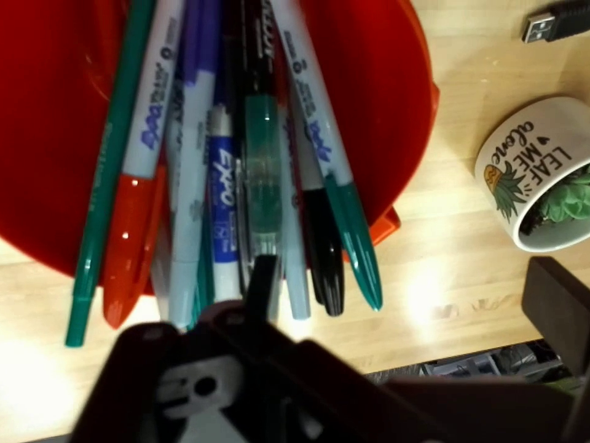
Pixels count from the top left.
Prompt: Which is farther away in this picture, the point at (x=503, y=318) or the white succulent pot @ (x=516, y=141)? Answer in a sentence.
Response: Comparing the point at (x=503, y=318) with the white succulent pot @ (x=516, y=141), the object at greater depth is the point at (x=503, y=318).

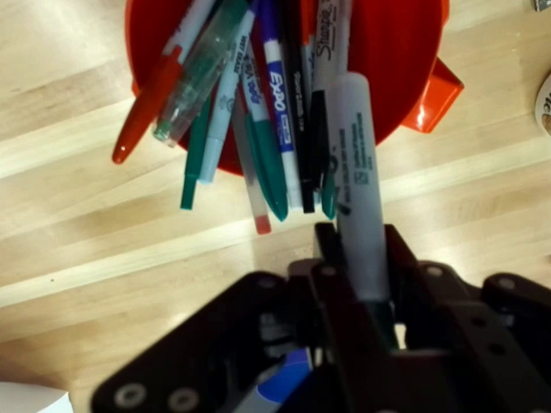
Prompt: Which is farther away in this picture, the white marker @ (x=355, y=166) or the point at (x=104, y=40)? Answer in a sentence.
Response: Comparing the white marker @ (x=355, y=166) with the point at (x=104, y=40), the object at greater depth is the point at (x=104, y=40).

